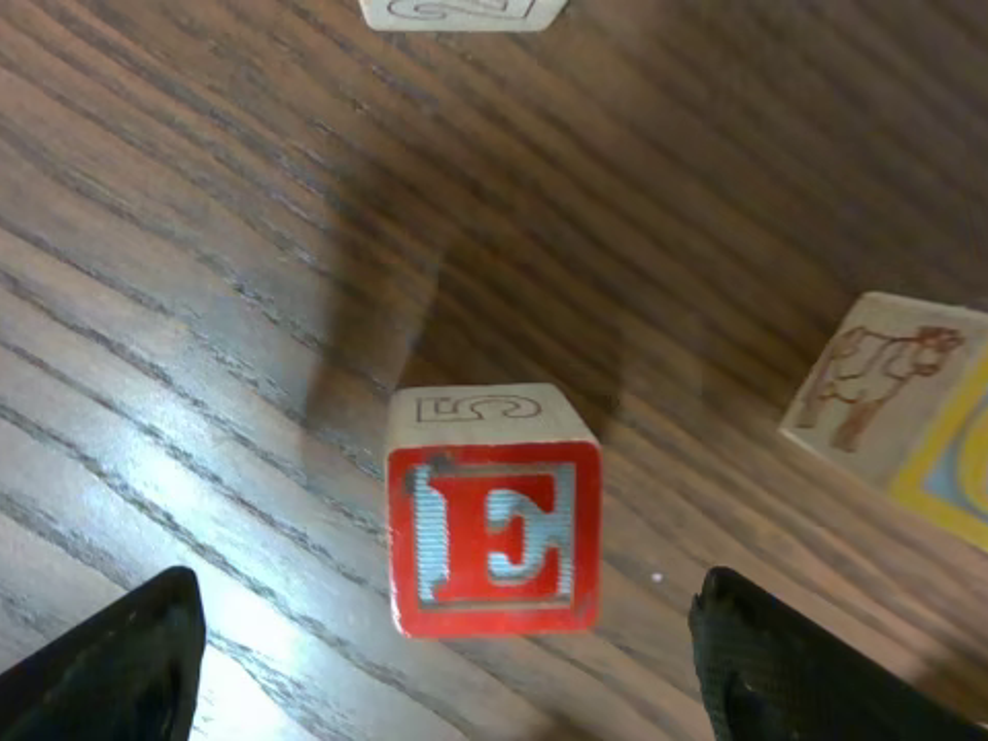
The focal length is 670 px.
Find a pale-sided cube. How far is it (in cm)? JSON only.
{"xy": [495, 486], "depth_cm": 9.3}
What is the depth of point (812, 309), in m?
0.119
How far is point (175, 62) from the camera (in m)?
0.106
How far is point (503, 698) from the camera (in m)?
0.136
